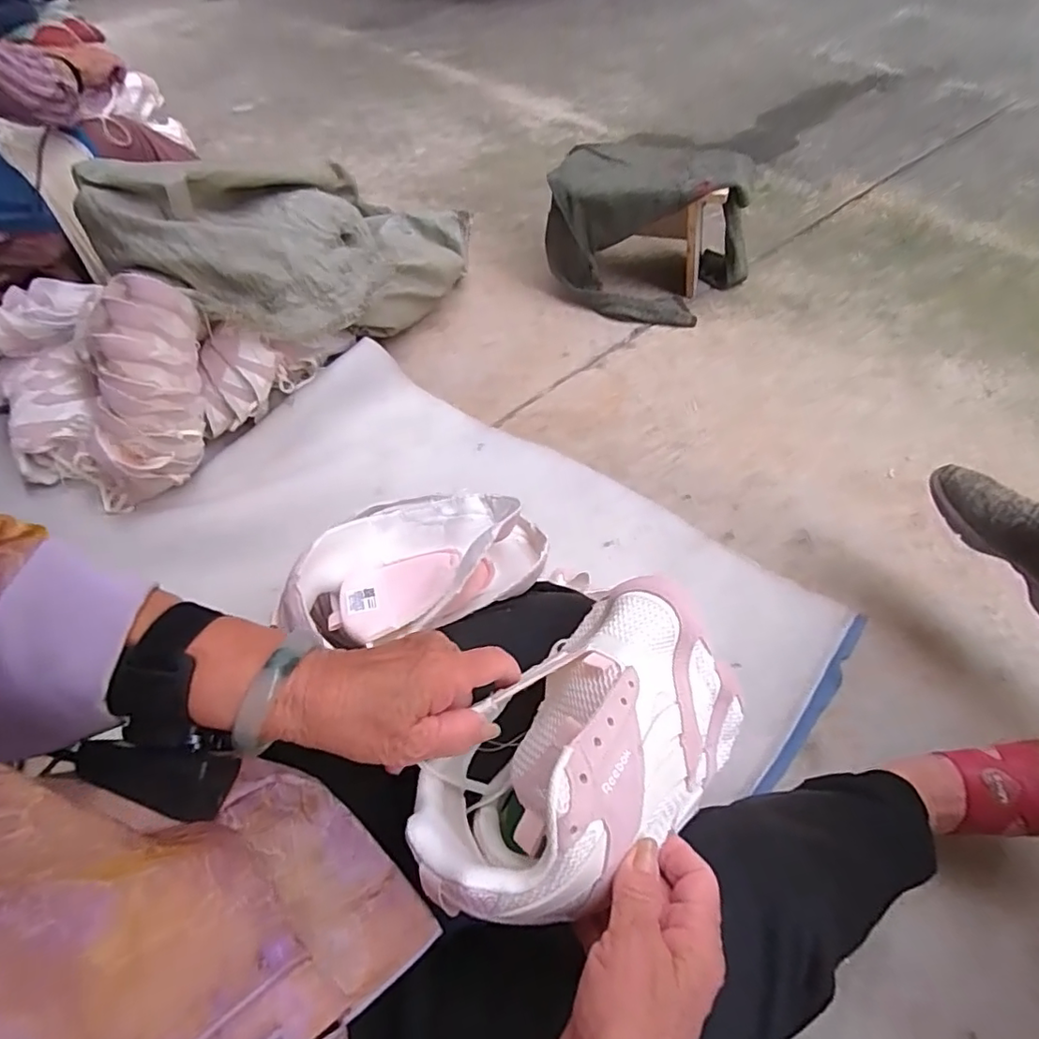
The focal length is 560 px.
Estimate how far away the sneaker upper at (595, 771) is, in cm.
32.7
